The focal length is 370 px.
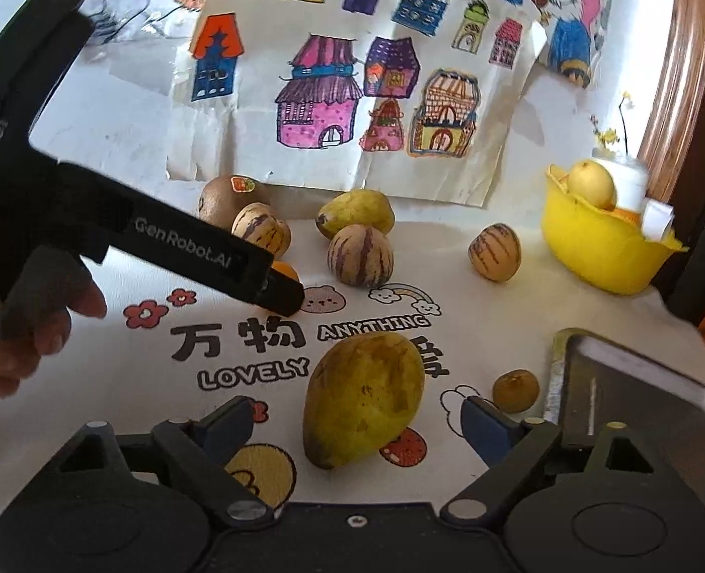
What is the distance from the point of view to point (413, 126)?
36.3cm

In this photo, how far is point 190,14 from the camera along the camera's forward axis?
23.2 cm

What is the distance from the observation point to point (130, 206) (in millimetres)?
96

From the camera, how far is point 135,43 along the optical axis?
0.748ft

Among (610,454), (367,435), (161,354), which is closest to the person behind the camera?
(610,454)

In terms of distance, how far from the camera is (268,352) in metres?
0.221

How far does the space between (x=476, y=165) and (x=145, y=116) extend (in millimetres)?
361

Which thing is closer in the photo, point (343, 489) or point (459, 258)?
point (343, 489)

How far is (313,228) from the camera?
0.369m

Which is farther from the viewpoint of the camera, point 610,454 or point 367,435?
point 367,435

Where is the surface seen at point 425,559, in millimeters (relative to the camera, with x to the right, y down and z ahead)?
(10, 38, 42)

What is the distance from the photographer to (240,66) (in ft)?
0.901

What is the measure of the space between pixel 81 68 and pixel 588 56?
59.0cm

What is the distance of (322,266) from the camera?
0.313 metres

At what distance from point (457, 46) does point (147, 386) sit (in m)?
0.404

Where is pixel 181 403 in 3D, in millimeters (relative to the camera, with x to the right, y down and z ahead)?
(-90, 60, 176)

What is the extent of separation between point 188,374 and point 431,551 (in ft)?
0.597

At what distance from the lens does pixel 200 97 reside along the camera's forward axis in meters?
0.280

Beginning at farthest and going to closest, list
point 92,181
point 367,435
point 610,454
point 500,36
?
point 500,36, point 367,435, point 92,181, point 610,454

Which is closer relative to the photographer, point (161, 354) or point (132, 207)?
point (132, 207)

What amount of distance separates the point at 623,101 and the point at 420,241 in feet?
1.343

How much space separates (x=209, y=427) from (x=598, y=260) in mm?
417

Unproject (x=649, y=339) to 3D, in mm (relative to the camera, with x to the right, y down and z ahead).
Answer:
(332, 53, 320)
